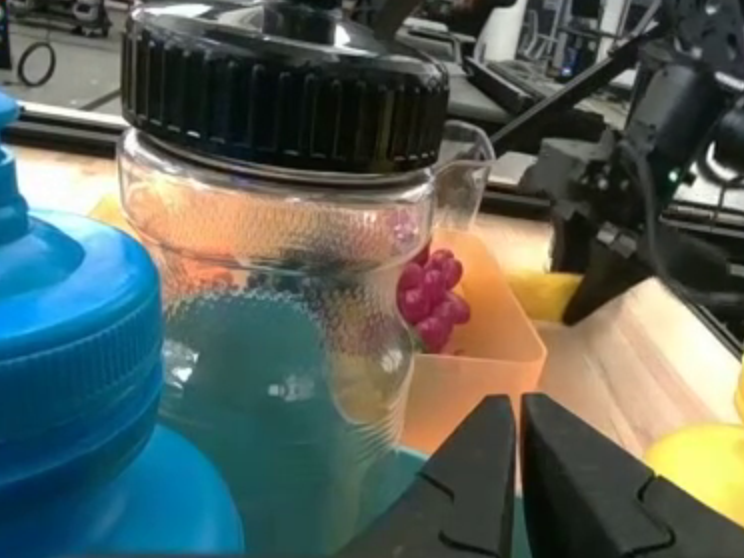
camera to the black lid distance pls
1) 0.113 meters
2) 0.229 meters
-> 1)
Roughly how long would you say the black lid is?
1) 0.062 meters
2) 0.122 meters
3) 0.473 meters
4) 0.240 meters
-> 1)
